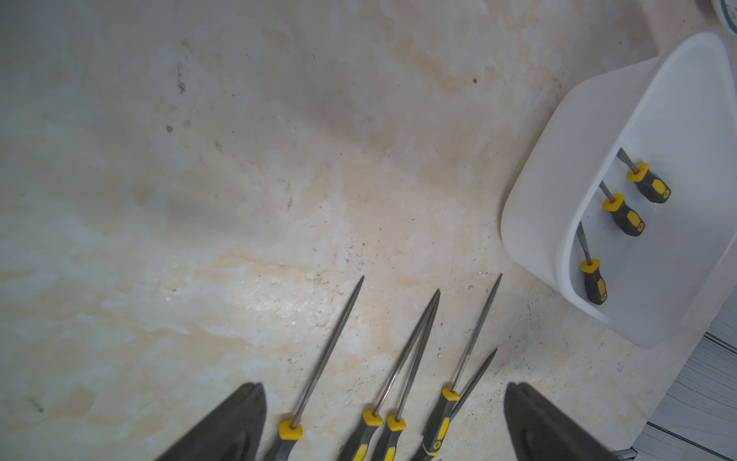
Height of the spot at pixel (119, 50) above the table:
0.0 cm.
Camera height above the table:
15.2 cm.
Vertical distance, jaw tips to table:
8.4 cm.
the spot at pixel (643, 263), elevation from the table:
2.0 cm.
